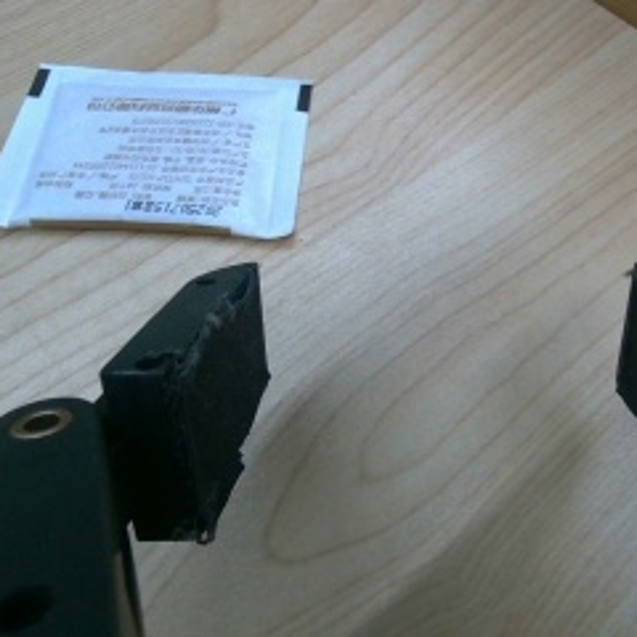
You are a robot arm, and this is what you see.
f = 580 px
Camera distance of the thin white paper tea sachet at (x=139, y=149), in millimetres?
Roughly 137 mm from the viewpoint.
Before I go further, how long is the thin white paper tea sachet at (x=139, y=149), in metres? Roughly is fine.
close to 0.07 m
